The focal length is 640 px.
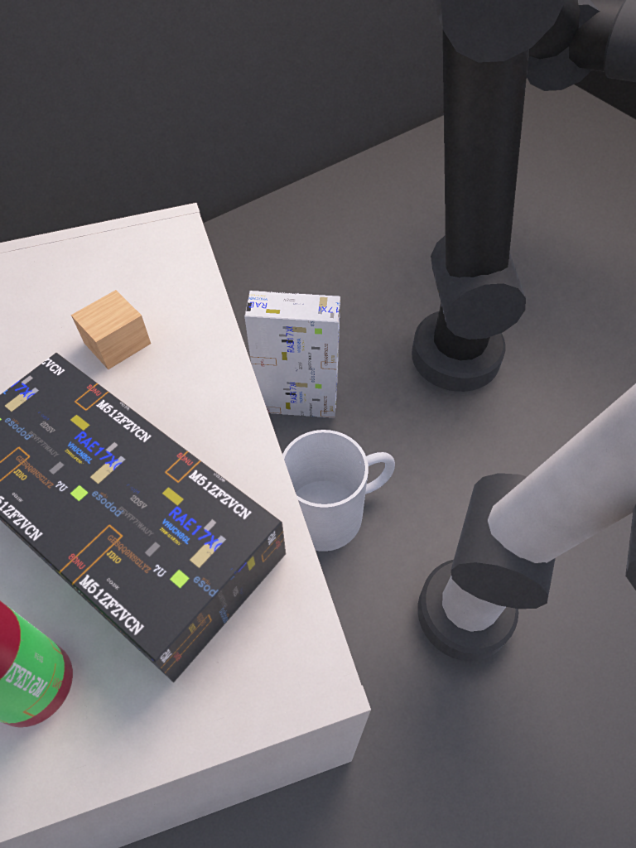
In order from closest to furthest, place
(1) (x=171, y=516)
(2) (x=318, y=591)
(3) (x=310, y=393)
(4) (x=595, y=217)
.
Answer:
1. (1) (x=171, y=516)
2. (2) (x=318, y=591)
3. (3) (x=310, y=393)
4. (4) (x=595, y=217)

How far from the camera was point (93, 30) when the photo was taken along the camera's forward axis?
70.4 cm

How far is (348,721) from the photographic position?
0.359 meters

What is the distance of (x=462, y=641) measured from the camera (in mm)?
583

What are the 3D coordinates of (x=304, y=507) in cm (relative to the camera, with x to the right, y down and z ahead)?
(-1.3, 7.7, 59.1)

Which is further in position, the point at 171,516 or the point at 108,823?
the point at 108,823

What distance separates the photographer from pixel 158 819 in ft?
1.485

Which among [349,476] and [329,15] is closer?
[349,476]

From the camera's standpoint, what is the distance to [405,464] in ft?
2.382

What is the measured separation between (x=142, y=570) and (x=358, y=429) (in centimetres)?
43.9

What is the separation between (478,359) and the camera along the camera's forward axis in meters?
0.765

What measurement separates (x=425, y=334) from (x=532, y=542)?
41.6 cm

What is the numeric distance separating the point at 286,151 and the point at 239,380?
25.14 inches

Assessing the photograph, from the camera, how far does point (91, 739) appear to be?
1.124 ft

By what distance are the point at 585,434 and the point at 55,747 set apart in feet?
1.094

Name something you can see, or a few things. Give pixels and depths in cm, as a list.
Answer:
- box (295, 351): 66.4 cm

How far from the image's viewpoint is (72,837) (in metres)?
0.386

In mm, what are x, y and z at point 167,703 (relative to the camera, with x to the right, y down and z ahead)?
(-83, 154, 352)
